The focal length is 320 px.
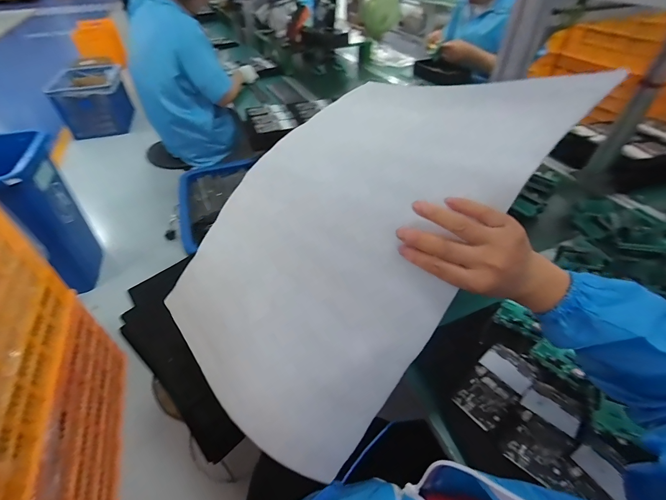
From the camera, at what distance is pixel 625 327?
0.30 metres

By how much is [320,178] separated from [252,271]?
16.7cm

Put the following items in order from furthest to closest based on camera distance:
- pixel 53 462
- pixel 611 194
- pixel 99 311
pixel 99 311, pixel 611 194, pixel 53 462

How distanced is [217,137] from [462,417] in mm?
1468

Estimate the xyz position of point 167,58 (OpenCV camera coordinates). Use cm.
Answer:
(-63.5, -73.2, 122.8)

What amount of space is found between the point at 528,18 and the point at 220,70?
4.022ft

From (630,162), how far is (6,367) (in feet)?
5.47

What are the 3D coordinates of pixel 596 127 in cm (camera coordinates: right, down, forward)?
(83.9, -39.1, 104.5)

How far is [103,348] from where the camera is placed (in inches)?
45.73

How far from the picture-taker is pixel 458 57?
1.60 m

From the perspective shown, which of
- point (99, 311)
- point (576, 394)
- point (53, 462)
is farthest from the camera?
point (99, 311)

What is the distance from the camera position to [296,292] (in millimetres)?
408

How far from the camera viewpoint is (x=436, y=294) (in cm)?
33.4

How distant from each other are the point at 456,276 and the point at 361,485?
12.53 inches

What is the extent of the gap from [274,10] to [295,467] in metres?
2.56

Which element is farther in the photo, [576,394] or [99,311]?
[99,311]

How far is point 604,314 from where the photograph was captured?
30.7 centimetres

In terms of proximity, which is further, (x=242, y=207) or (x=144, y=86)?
(x=144, y=86)

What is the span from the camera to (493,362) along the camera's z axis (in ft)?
1.64

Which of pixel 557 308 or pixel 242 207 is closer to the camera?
pixel 557 308

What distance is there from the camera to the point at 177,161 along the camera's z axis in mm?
1645

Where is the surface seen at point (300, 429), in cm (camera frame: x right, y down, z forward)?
(-3.6, 20.1, 36.2)

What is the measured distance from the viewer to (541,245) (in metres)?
0.83
